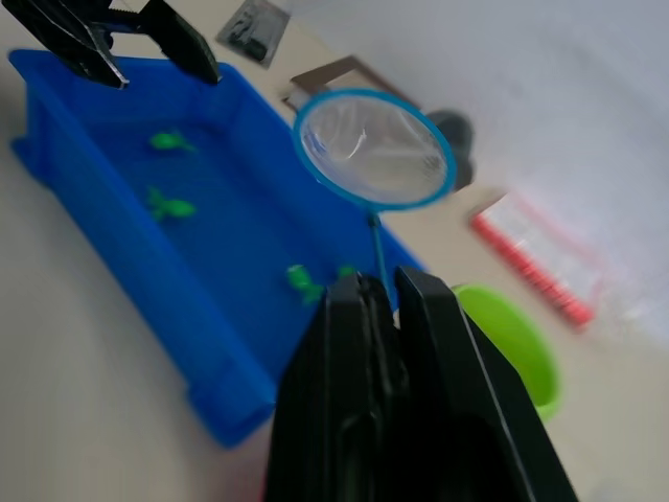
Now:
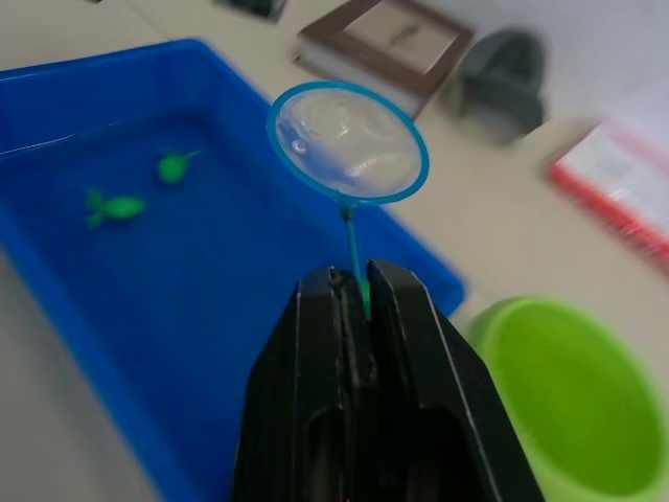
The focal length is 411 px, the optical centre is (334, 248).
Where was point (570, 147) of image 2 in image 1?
[486, 206]
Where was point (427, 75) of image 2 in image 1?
hidden
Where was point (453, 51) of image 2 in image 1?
hidden
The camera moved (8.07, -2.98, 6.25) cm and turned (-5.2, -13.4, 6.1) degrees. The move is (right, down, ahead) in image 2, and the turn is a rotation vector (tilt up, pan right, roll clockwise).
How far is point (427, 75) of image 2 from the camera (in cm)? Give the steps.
Same point in image 1: hidden, so can't triangulate
Depth ~ 46.8 cm
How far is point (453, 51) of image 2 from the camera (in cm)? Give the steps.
Same point in image 1: hidden, so can't triangulate
Depth ~ 52.7 cm
